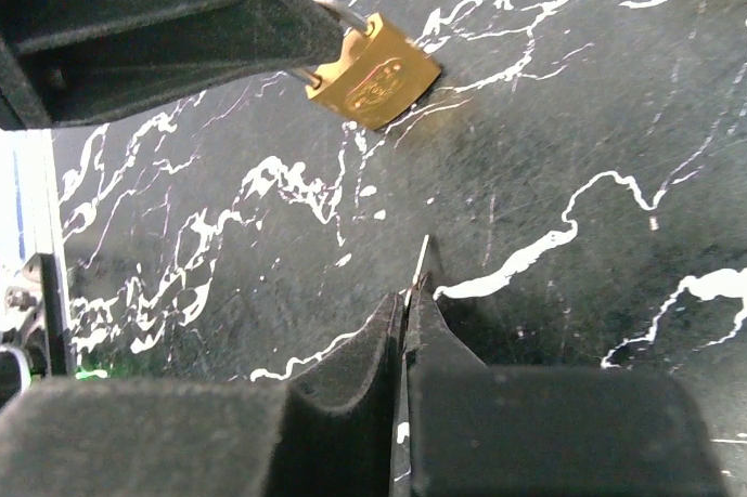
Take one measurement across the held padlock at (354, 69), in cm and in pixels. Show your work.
Real size ≈ 3.7 cm
Edge pixels: (334, 111), (382, 15)
Apparent size = √((382 − 334)² + (111 − 15)²) = 107 px
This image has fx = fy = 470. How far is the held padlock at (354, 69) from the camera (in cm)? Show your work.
Distance from the camera = focal length × real size / apparent size = 470 × 3.7 / 107 = 16.3 cm
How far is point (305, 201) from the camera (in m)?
0.201
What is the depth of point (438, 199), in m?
0.164
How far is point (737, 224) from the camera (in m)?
0.116
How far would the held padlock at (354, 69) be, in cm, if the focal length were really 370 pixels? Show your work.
Distance from the camera = focal length × real size / apparent size = 370 × 3.7 / 107 = 12.8 cm
